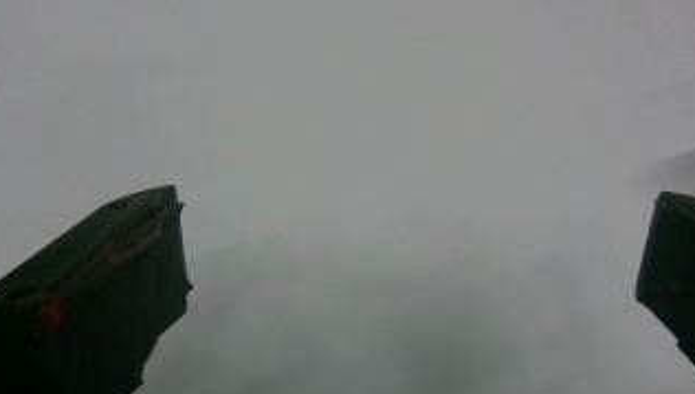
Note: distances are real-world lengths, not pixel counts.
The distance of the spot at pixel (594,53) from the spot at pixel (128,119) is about 211 millimeters.
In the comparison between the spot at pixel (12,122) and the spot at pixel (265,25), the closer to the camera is the spot at pixel (12,122).
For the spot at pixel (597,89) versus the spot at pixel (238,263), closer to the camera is the spot at pixel (238,263).
